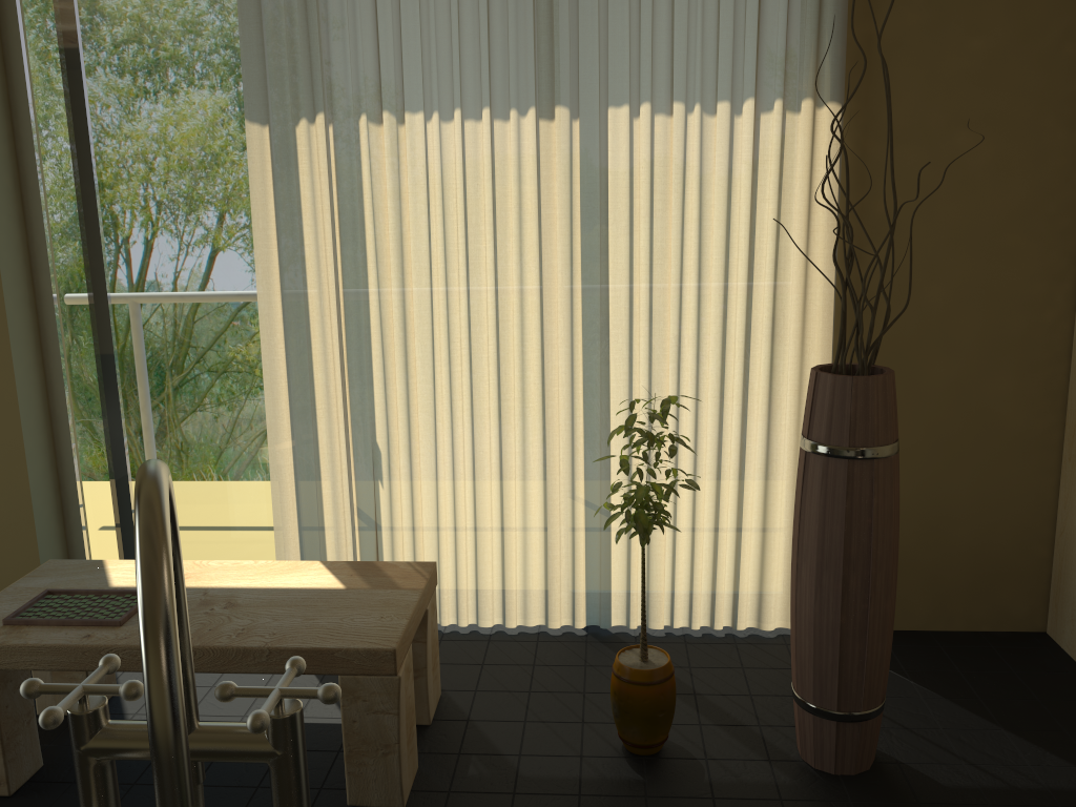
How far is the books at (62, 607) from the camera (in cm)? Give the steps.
Edge pixels: (11, 613), (136, 612)
Real span ≈ 31.1 cm
Span in the image = √((136 − 11)² + (613 − 612)²) = 125 px
Focal length ≈ 930 px
Distance = focal length × real span ÷ span in the image = 930 × 31.1 ÷ 125 = 231.4 cm
